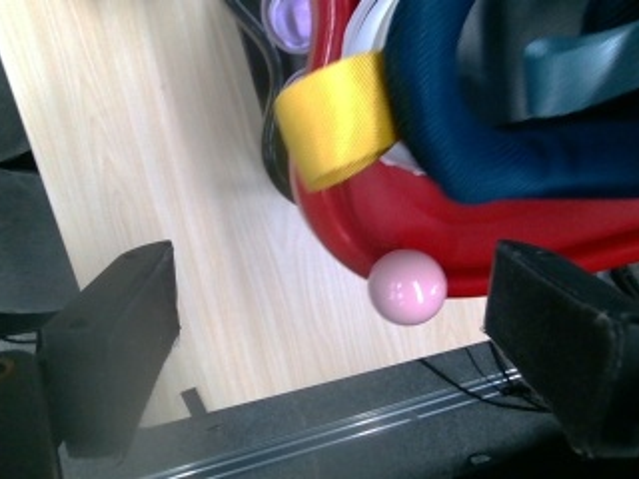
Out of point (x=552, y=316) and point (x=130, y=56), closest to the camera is point (x=552, y=316).
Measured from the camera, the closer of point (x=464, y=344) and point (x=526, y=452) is point (x=464, y=344).
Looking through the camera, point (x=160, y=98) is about 0.453 meters away.
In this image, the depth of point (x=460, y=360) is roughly 1.376 meters.
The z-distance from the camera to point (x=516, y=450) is 1.484 meters.
